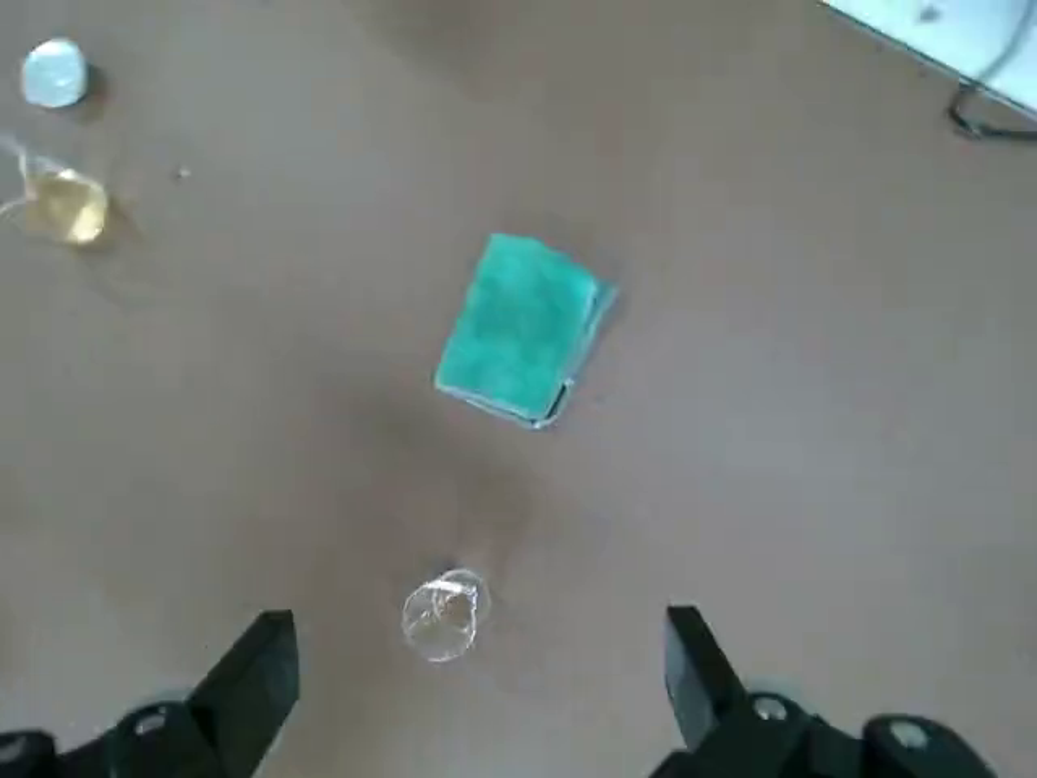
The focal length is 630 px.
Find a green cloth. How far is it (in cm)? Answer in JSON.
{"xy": [535, 308], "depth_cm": 53.5}
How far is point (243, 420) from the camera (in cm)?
59.7
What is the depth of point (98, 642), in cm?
60.8
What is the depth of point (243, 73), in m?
0.622
